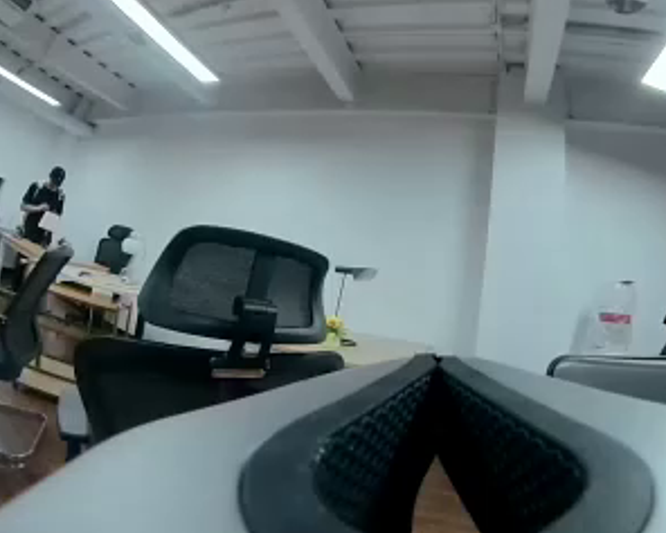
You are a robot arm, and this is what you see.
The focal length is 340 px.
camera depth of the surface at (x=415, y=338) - 240 cm
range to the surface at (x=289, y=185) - 295 cm
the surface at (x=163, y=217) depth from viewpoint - 353 cm
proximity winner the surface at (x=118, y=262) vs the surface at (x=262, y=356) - the surface at (x=262, y=356)
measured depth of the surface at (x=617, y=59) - 153 cm
